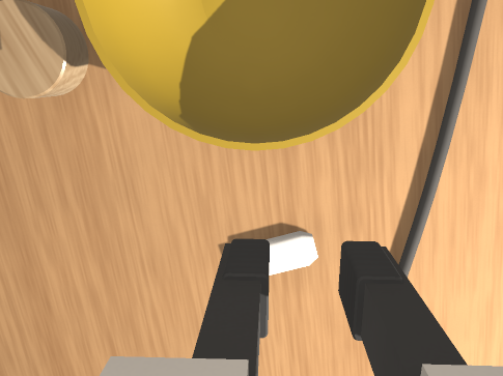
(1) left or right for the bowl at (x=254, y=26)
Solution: Left.
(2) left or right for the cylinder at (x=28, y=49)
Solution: Left.
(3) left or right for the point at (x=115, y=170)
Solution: Left.
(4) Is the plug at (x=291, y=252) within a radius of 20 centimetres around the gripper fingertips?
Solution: Yes.
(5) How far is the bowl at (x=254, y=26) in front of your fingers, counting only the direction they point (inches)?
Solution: ~4.0 inches.
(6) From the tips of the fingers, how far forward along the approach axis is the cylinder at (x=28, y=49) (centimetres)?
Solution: ~7.9 centimetres.
